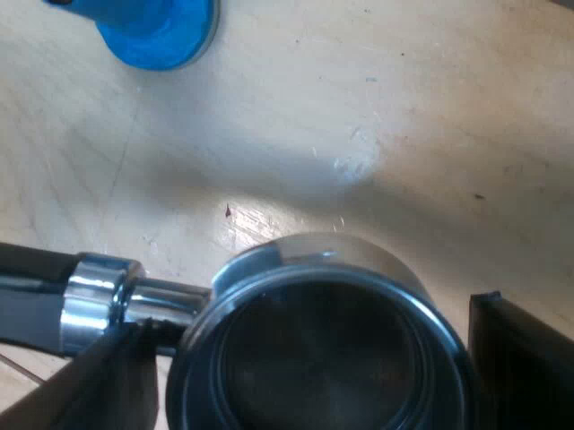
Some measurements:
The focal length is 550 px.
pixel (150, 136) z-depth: 23.9 cm.
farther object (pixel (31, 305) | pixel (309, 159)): Pixel (309, 159).
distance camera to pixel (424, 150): 21.2 cm.
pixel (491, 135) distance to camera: 20.6 cm.
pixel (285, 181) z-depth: 22.8 cm.
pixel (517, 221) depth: 20.9 cm.
